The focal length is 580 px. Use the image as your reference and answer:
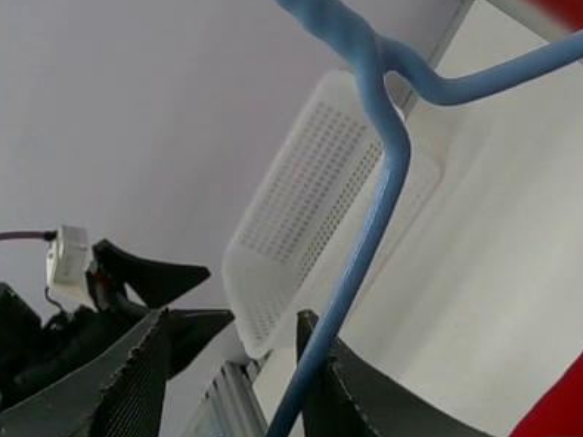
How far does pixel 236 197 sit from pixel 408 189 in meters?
0.289

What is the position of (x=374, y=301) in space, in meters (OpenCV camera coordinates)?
(0.101, 0.103, 0.721)

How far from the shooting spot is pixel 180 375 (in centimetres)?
98.4

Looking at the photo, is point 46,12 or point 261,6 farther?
point 261,6

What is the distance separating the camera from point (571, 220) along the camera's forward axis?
1.741 feet

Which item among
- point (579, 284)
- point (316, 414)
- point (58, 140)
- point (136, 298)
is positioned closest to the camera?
point (316, 414)

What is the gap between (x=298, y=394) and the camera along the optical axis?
0.118 meters

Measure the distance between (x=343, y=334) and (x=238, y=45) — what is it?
1.348 ft

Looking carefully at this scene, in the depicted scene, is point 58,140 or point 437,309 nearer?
point 437,309

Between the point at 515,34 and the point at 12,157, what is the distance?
2.107 ft

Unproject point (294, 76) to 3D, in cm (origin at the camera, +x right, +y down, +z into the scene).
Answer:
(0.3, -20.2, 83.1)

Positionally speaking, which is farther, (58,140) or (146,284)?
(58,140)

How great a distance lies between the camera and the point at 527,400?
504mm

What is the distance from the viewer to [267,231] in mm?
896

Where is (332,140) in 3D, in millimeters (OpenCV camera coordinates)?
(59, -112, 854)

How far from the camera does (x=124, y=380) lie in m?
0.095

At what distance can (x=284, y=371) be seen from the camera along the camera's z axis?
842 mm

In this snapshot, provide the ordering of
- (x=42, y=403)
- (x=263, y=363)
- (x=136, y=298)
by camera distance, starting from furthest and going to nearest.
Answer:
(x=263, y=363), (x=136, y=298), (x=42, y=403)

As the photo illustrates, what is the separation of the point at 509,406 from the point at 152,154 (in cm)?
55.1

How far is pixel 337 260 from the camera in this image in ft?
2.176

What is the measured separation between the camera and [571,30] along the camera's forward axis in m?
0.179

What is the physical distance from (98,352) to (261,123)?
44.7 cm

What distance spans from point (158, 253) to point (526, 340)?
543mm
